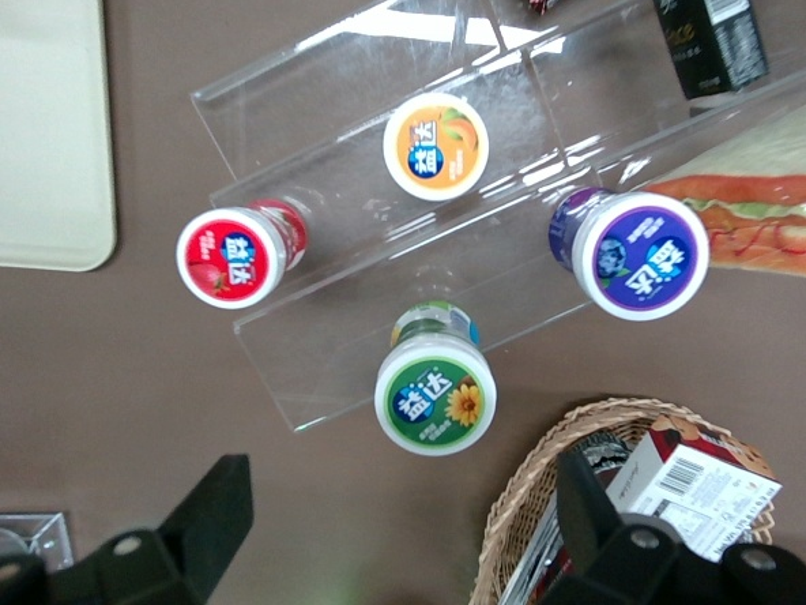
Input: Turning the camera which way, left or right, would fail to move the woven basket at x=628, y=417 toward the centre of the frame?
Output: Left.
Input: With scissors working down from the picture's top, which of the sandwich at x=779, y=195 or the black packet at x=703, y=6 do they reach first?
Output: The black packet.
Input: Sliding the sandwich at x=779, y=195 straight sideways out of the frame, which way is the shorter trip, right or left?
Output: Right.
